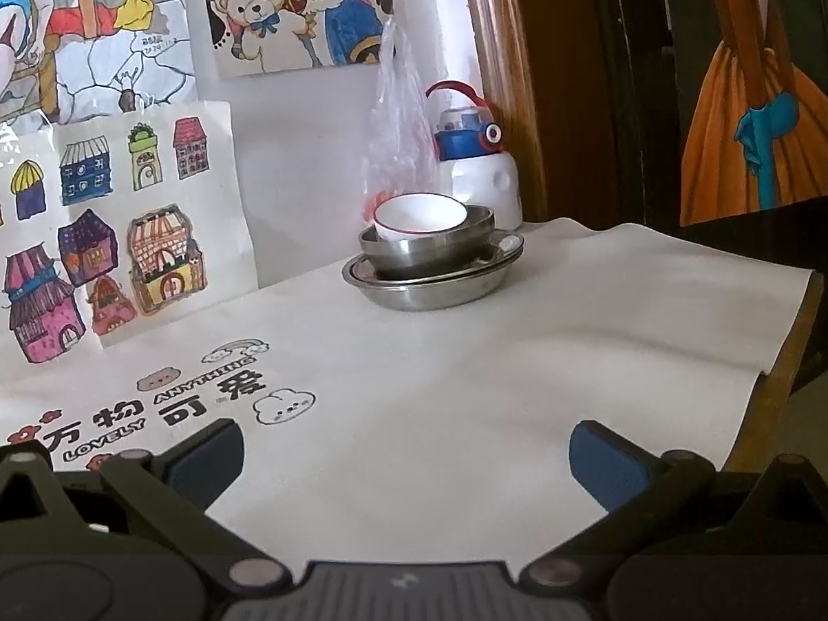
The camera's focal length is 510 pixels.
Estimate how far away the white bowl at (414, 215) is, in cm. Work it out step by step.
Actual span ≈ 8.8 cm
Edges: (374, 221), (465, 207)
Apparent span = √((465 - 374)² + (221 - 207)²) = 92 px
Distance from the camera = focal length × actual span / apparent span = 510 × 8.8 / 92 = 48.8 cm
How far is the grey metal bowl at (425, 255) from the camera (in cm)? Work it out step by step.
Actual span ≈ 11.4 cm
Edges: (367, 258), (493, 231)
Apparent span = √((493 - 367)² + (258 - 231)²) = 129 px
Distance from the camera = focal length × actual span / apparent span = 510 × 11.4 / 129 = 45.1 cm
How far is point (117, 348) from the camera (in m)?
0.452
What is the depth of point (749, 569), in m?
0.047
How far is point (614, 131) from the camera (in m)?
0.745
